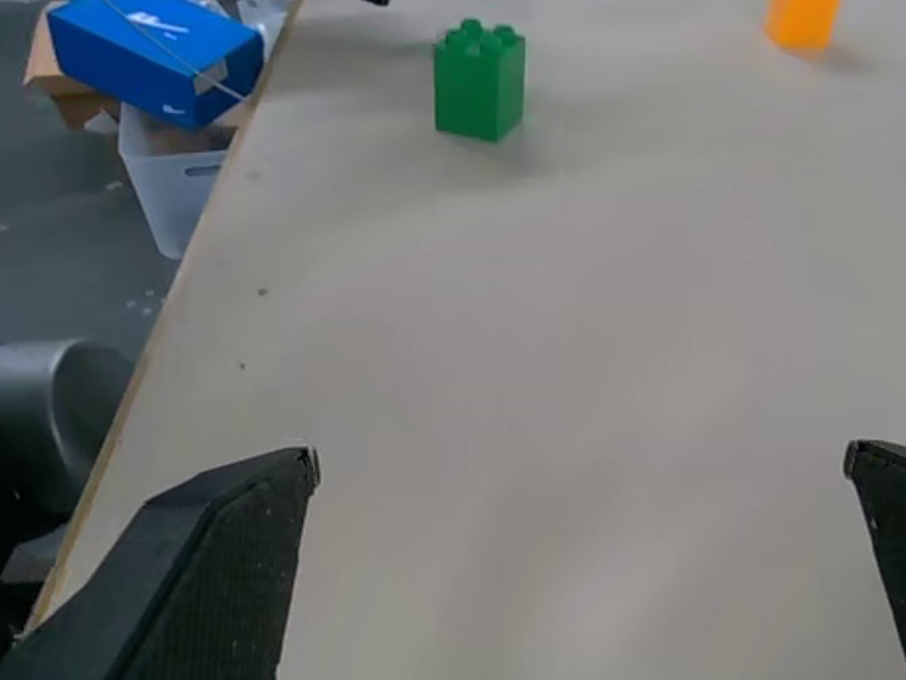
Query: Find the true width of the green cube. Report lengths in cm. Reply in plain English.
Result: Somewhere near 4 cm.
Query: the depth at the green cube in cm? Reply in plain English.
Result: Around 33 cm.
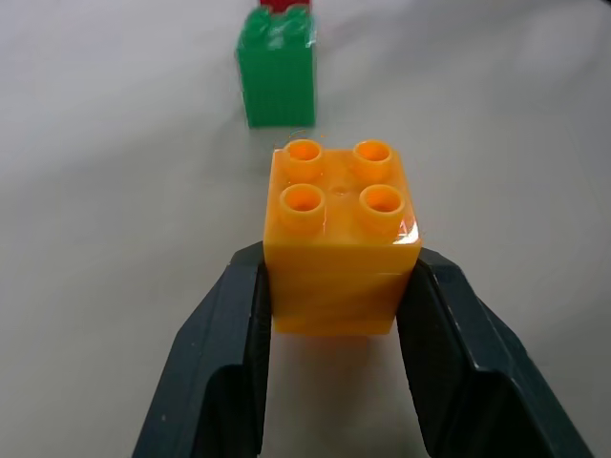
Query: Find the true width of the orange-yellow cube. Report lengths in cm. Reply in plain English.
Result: Somewhere near 3 cm.
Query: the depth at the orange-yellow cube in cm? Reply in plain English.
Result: Around 8 cm.
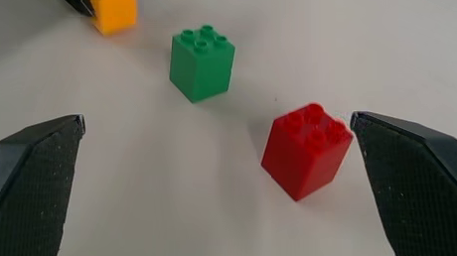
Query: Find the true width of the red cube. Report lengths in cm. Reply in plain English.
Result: Somewhere near 5 cm.
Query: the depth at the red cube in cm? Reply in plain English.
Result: Around 19 cm.
